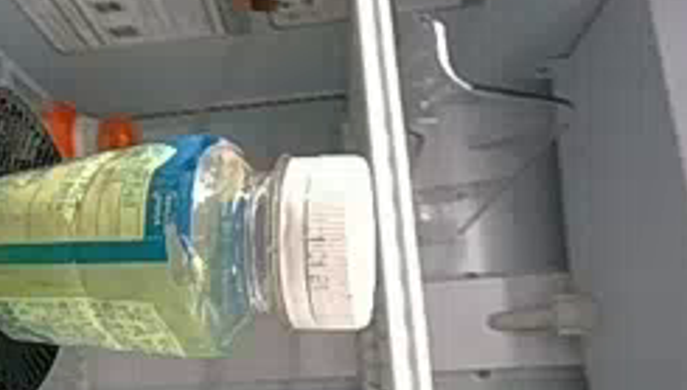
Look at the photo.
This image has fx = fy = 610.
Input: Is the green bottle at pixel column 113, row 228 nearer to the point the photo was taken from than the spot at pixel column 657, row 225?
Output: Yep.
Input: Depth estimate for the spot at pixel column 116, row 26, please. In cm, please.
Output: 46.9cm.
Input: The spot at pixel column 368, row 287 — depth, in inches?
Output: 5.3in.
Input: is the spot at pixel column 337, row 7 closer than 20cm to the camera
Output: Nope.
